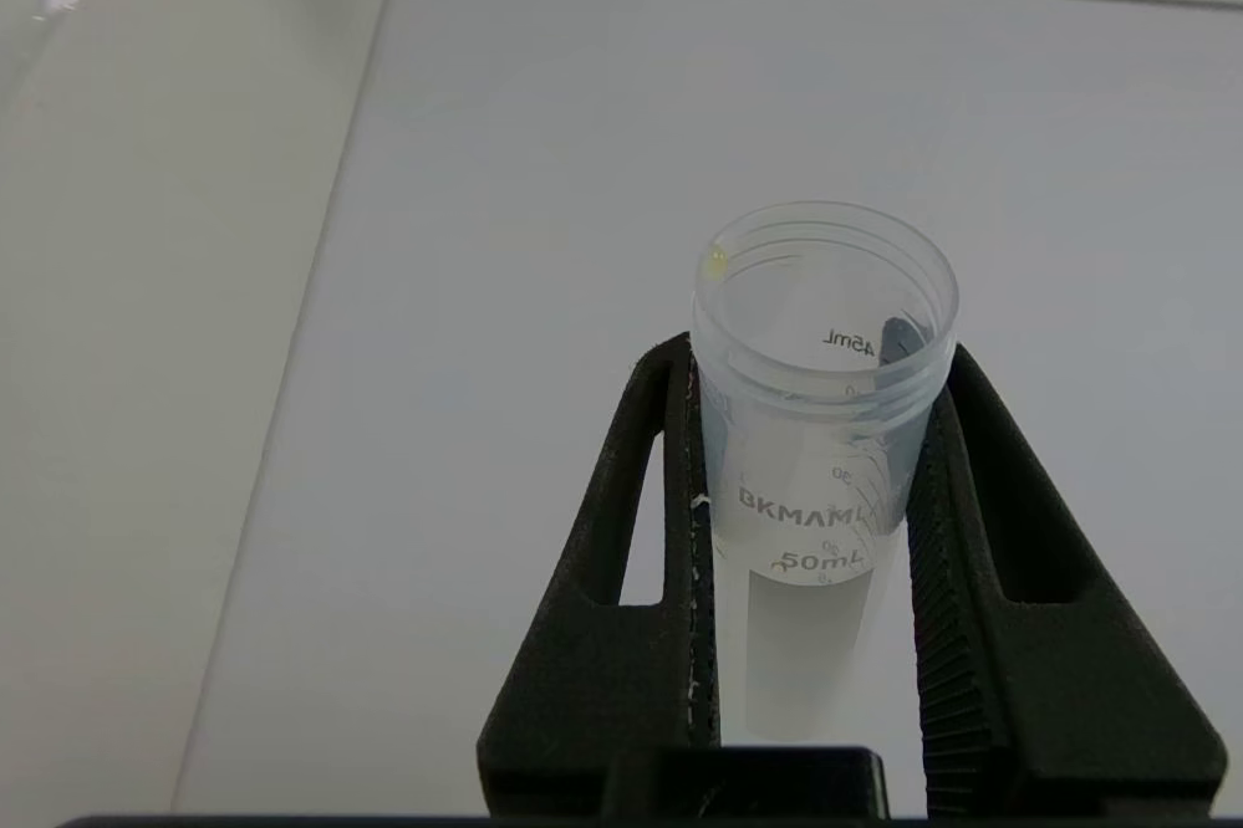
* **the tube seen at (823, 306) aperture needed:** 4.0 cm
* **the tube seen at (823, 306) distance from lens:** 16.1 cm
